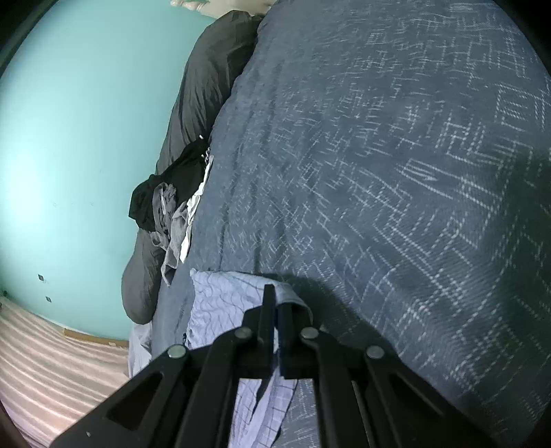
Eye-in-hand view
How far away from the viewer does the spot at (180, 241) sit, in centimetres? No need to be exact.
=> Approximately 57 cm.
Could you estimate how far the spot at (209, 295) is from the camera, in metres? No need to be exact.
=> Approximately 0.24 m.
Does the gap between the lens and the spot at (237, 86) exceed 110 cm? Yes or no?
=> No.
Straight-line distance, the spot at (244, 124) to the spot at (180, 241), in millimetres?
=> Approximately 383 mm.
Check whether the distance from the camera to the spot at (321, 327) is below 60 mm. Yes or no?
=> No.
